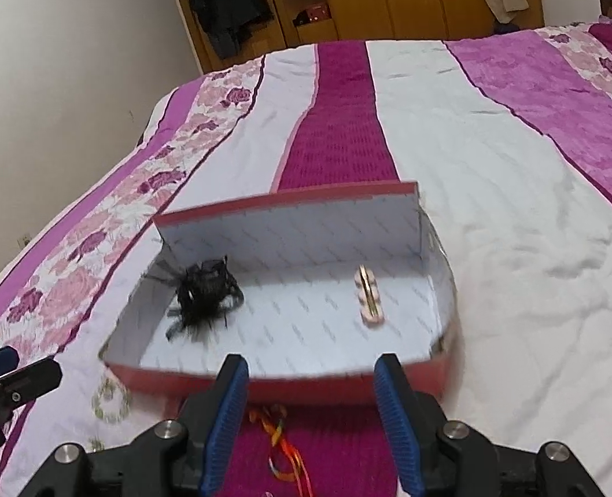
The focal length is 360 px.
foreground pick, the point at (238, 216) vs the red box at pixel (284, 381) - The red box at pixel (284, 381)
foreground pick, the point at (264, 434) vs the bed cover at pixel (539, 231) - The point at (264, 434)
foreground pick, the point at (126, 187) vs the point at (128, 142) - The point at (126, 187)
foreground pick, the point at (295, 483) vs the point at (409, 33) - The point at (295, 483)
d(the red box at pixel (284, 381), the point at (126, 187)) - 70.2 cm
